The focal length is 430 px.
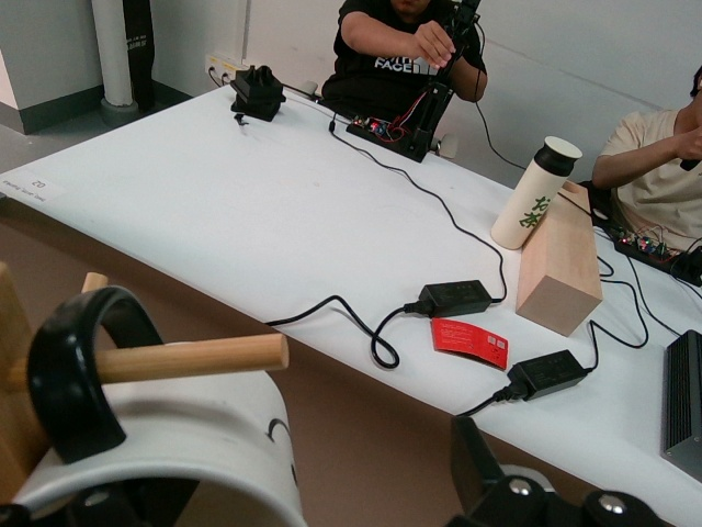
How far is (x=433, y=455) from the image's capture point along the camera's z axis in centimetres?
46.7

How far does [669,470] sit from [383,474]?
394 millimetres

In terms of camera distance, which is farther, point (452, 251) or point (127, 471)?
point (452, 251)

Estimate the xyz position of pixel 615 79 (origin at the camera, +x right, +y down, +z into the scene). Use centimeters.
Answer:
(94.7, -68.3, 152.5)

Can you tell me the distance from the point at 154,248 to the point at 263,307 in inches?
6.89

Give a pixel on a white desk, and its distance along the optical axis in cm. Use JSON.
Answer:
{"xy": [275, 220], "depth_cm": 68.9}

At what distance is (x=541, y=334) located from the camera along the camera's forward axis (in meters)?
0.67

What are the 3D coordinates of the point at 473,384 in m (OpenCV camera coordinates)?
(0.156, 0.153, 0.558)

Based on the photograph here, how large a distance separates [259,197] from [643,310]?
73.6 centimetres

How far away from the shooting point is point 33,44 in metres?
1.54

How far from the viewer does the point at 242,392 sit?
6.06 inches

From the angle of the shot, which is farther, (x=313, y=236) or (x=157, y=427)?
(x=313, y=236)

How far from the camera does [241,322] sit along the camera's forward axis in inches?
20.74

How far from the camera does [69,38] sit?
1644mm

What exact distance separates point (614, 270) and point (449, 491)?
0.66m

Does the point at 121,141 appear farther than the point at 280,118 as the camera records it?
No

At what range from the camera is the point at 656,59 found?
1.46 m

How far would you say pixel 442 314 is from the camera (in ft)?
2.05
